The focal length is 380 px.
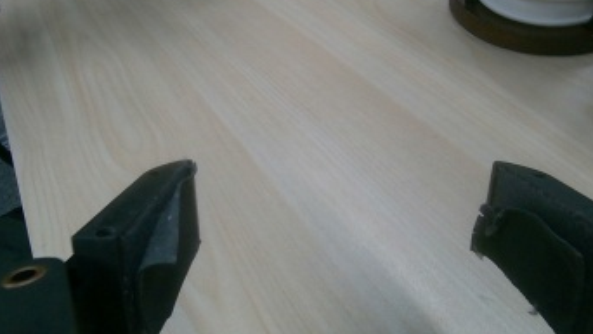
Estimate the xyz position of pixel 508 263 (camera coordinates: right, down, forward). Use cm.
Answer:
(4.9, 2.3, 8.7)

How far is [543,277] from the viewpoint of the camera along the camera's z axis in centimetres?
7.6

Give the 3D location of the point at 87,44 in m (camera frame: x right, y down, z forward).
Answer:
(-0.158, -0.093, 0.283)

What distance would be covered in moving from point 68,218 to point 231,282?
0.093 meters

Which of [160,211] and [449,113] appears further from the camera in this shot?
[449,113]

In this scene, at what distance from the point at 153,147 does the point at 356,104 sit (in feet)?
0.375

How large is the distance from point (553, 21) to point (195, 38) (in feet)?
0.736

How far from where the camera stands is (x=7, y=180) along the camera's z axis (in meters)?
1.081

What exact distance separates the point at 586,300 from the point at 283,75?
0.629 feet

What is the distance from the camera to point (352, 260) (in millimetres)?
154

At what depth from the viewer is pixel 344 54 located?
0.234m

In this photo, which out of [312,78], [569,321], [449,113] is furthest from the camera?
[312,78]

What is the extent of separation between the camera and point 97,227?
67mm

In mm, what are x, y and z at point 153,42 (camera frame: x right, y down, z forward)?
(-104, -91, 272)

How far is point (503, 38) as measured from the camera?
21.2cm

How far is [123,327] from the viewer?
0.067 metres

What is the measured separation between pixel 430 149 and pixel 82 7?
312 millimetres

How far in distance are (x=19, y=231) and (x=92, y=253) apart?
12.28 inches

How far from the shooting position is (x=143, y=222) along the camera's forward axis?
70mm

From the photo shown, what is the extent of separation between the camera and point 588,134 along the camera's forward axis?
0.173m

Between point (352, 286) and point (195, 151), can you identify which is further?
point (195, 151)

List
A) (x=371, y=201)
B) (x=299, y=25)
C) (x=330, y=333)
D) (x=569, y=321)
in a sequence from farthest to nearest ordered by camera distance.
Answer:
1. (x=299, y=25)
2. (x=371, y=201)
3. (x=330, y=333)
4. (x=569, y=321)

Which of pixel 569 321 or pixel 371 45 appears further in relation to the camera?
pixel 371 45
